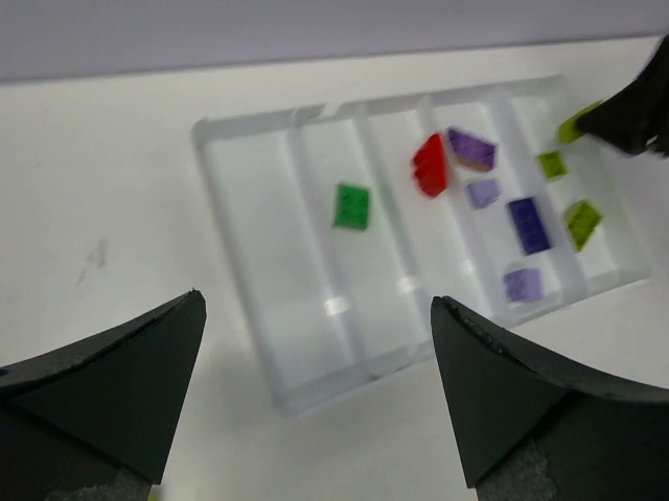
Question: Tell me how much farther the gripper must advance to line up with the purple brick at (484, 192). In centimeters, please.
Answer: 24.4

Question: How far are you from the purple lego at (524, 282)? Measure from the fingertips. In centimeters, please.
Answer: 33.6

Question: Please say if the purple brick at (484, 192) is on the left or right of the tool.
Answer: right

